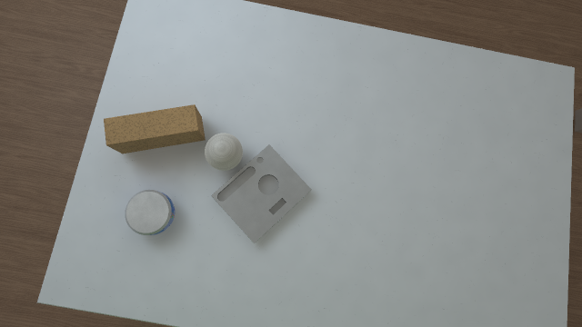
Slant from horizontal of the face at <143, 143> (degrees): 89
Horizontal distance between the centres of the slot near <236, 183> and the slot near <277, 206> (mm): 92
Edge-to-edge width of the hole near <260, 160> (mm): 13
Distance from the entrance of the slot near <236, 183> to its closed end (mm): 10
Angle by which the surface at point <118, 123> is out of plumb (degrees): 90
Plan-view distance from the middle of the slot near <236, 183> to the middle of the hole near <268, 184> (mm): 63
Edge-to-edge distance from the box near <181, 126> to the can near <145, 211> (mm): 85
